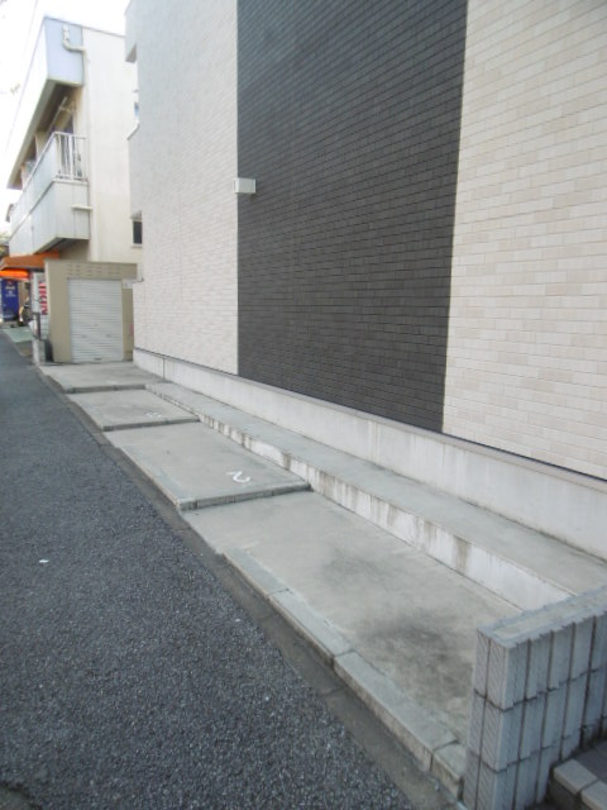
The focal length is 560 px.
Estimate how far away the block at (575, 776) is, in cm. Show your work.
Opposite edges: (559, 765), (587, 787)
Real span ≈ 11.2 cm
Span in pixels = √((587 − 559)² + (787 − 765)²) = 36 px
Distance = focal length × real span ÷ span in pixels = 560 × 11.2 ÷ 36 = 174.2 cm
